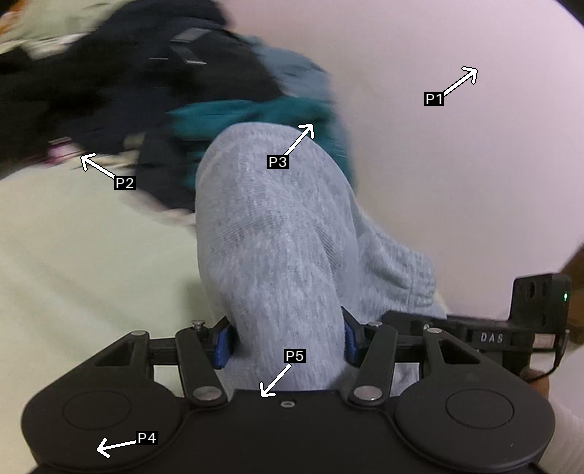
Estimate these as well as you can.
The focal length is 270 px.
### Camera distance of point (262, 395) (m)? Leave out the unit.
0.062

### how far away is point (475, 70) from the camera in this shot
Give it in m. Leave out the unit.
0.593

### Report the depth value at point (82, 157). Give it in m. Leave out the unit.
0.370

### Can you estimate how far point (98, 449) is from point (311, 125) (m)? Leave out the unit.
0.676

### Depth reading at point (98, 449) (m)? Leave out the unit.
0.034

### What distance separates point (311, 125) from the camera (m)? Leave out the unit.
0.606

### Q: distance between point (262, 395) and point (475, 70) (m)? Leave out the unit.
1.053

